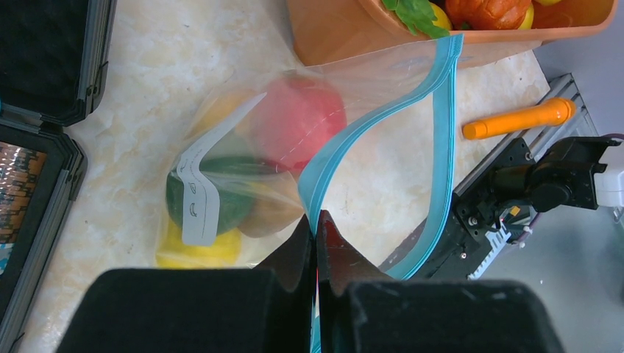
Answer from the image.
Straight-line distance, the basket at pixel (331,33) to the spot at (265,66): 10cm.
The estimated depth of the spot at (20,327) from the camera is 25cm.
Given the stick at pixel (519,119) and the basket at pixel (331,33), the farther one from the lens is the stick.
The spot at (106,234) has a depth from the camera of 29cm.
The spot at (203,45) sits 34cm from the camera.
